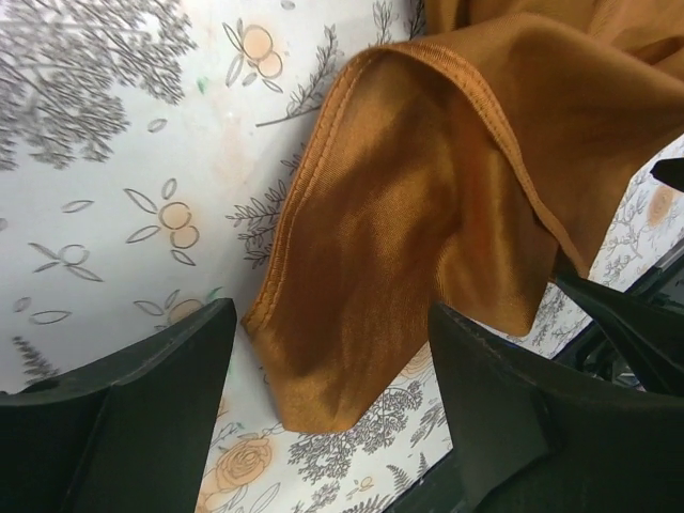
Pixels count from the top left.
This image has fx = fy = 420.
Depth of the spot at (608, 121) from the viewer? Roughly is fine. The depth is 18 cm.
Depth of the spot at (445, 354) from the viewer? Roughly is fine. The depth is 13 cm.
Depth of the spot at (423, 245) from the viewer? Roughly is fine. The depth is 19 cm.
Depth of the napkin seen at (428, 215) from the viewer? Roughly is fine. The depth is 18 cm.
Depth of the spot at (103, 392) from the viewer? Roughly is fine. The depth is 7 cm.
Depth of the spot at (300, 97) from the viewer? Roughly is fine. The depth is 15 cm.
